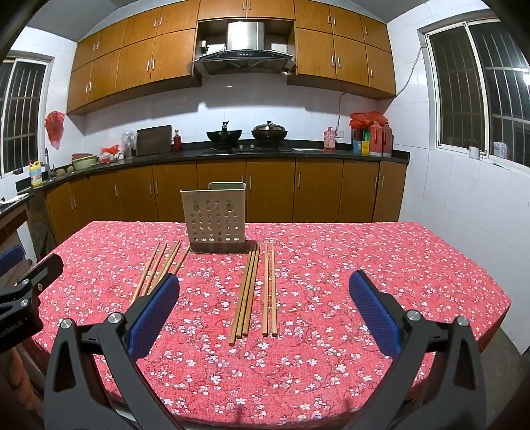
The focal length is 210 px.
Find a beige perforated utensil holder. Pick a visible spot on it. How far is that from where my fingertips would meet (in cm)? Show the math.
Where the fingertips would meet: pixel (266, 271), depth ≈ 12.9 cm
Beige perforated utensil holder: pixel (214, 212), depth ≈ 41.3 cm
Forward = object depth − fingertip depth = 41.3 − 12.9 = 28.4 cm
Right of the fingertips ≈ -10.4 cm
Down from the fingertips ≈ -4.1 cm
Distance = √(forward² + right² + down²) = √(28.4² + (-10.4)² + (-4.1)²) = 30.5 cm
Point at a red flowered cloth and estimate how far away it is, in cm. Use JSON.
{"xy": [324, 363], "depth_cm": 19.6}
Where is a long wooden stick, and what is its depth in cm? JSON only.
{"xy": [142, 278], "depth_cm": 32.4}
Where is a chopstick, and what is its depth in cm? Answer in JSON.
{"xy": [273, 259], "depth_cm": 42.3}
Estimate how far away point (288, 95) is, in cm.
186.4
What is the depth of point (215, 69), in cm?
154.9
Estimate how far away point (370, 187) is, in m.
1.681
